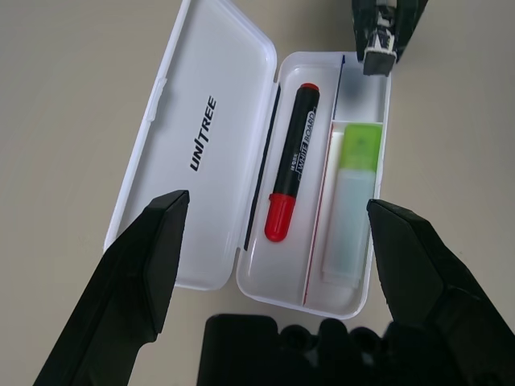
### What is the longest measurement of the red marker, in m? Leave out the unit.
0.127

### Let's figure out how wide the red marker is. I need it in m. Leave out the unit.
0.018

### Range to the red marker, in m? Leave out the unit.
0.232

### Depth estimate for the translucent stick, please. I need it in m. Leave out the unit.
0.216

